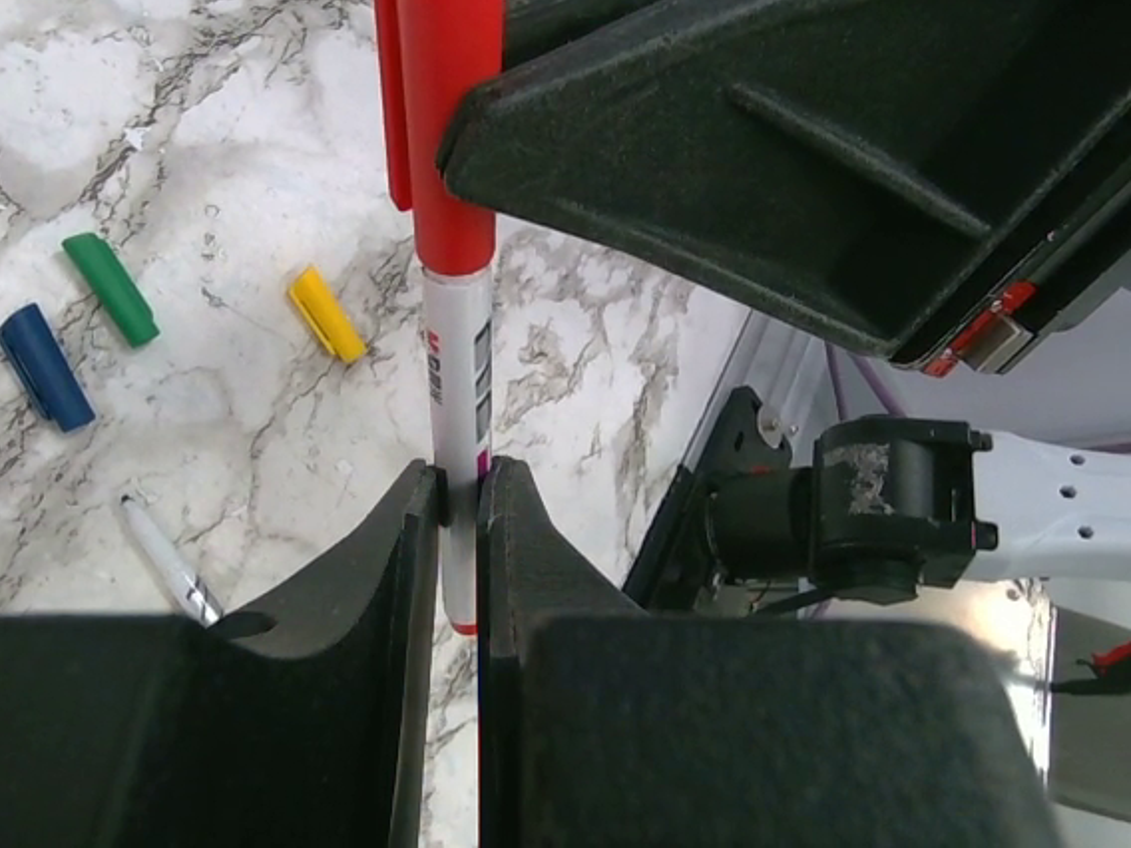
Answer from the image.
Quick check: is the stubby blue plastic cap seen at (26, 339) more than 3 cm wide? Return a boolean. False
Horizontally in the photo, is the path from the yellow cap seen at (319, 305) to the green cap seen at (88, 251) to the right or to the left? left
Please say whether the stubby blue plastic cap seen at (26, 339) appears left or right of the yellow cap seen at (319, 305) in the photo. left
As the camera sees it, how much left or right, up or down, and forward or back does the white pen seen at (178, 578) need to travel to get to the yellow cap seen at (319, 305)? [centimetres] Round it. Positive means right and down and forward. [4, -10, 6]
